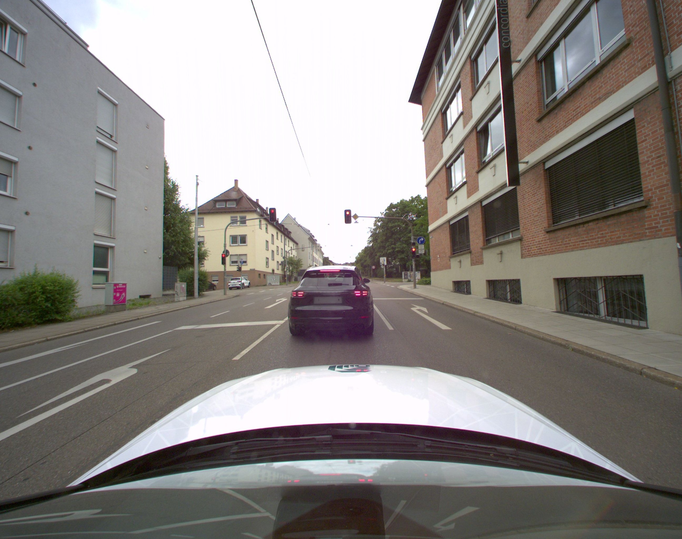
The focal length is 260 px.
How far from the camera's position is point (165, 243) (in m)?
18.9

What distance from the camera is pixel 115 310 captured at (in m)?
11.1

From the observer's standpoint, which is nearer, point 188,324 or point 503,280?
point 188,324

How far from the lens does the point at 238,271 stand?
123 ft

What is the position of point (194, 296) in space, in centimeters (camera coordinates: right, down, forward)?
(-1047, 196, 1762)

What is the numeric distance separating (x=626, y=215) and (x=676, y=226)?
3.48 ft

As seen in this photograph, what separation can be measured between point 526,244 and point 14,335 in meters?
16.4

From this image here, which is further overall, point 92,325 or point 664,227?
point 92,325

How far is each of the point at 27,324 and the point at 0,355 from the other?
12.1 feet

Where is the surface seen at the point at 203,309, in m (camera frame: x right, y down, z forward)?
(-6.80, 1.96, 12.19)

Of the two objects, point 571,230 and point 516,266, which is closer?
point 571,230

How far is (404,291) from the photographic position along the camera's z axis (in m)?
18.2

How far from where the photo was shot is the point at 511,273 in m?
10.0

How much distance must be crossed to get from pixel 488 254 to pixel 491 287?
5.09ft

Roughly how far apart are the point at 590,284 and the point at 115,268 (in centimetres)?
2086

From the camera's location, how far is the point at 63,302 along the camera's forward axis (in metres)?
9.14

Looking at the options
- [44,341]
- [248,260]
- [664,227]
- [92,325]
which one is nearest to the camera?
[664,227]

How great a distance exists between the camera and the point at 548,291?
26.9 feet

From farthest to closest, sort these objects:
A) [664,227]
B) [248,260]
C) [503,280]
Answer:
[248,260] → [503,280] → [664,227]

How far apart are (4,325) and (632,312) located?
17.0m

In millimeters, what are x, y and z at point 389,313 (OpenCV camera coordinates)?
(1552, 1591, 9087)

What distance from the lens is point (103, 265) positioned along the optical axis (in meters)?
13.8

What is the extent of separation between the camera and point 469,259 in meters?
13.4
